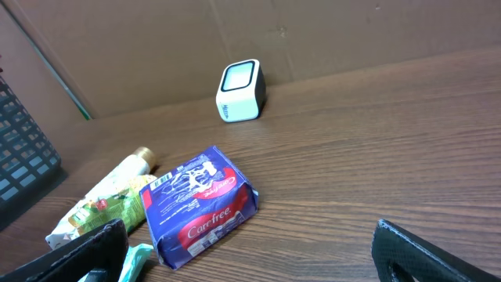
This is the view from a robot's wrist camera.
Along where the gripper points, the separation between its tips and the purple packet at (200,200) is 167 millimeters.
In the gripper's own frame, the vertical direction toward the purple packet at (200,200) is down.
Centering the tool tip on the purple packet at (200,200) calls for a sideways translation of 56 millimeters to the left.
